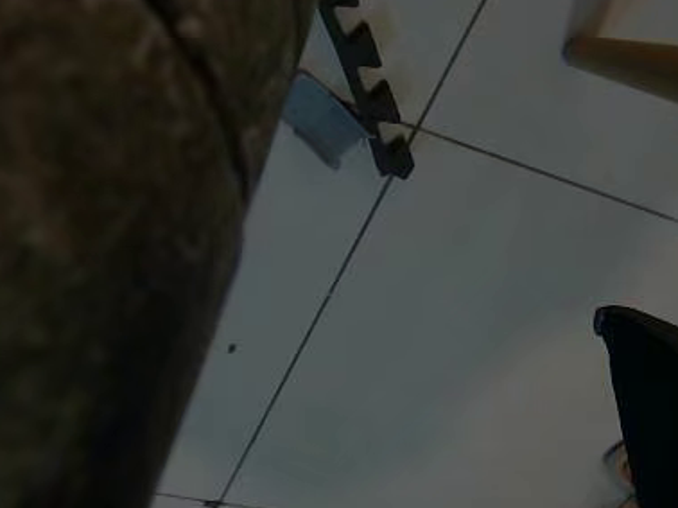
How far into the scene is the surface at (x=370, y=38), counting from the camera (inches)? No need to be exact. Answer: Approximately 21 in.
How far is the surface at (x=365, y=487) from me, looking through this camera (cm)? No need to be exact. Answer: Approximately 84 cm.
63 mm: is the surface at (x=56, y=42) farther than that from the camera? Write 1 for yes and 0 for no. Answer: 1
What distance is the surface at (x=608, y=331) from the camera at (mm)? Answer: Approximately 117 mm.
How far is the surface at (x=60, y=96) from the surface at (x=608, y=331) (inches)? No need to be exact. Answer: Approximately 3 in.
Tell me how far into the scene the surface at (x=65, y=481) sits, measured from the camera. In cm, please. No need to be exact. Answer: Approximately 8 cm.
